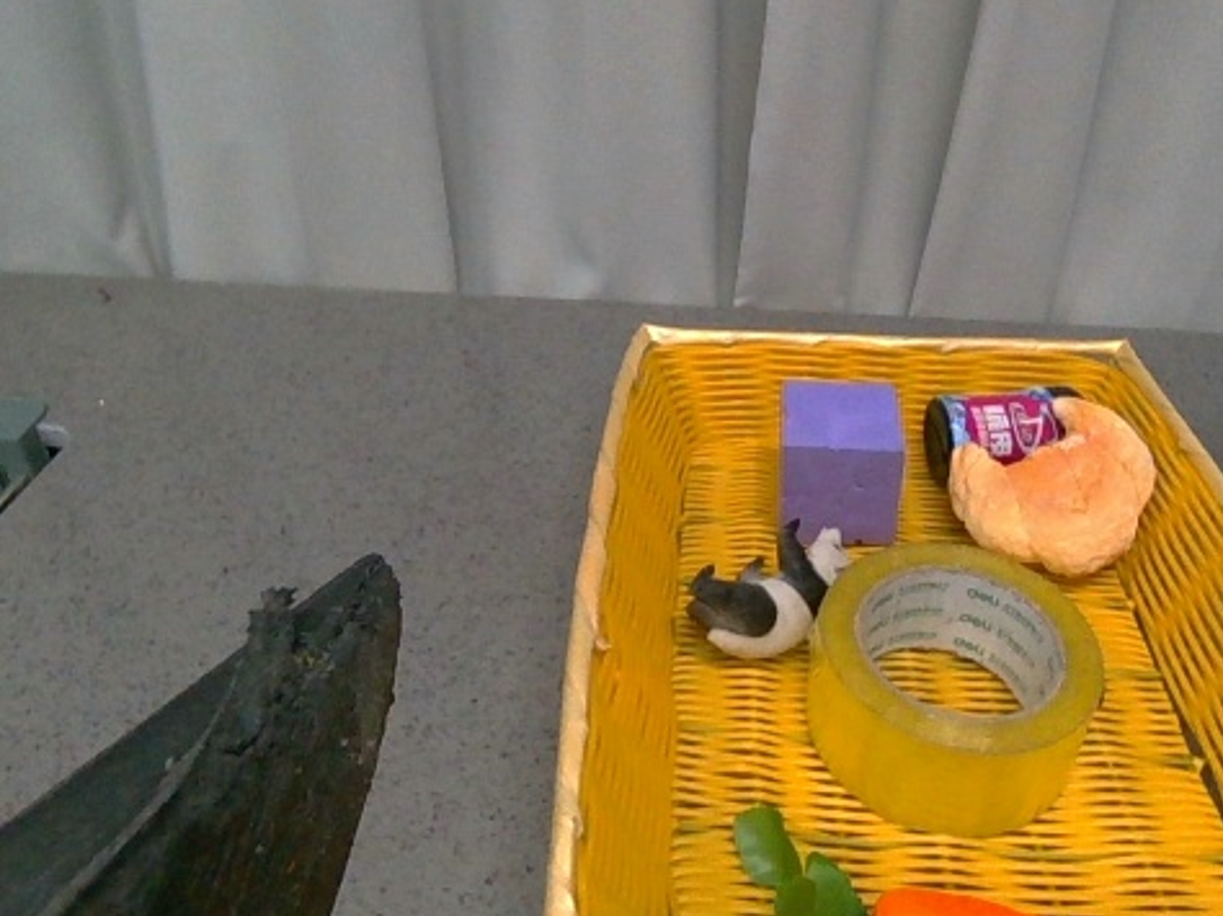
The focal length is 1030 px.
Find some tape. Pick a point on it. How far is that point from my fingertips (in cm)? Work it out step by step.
Where the fingertips would meet: at (827, 592), depth ≈ 10.2 cm
Tape: at (940, 770), depth ≈ 36.0 cm
Ahead = object depth − fingertip depth = 36.0 − 10.2 = 25.8 cm
Right of the fingertips ≈ 6.6 cm
Down from the fingertips ≈ 11.0 cm
Straight-line distance = √(ahead² + right² + down²) = √(25.8² + 6.6² + 11.0²) = 28.8 cm
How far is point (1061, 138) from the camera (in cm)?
65.2
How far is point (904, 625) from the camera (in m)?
0.45
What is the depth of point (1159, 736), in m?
0.42
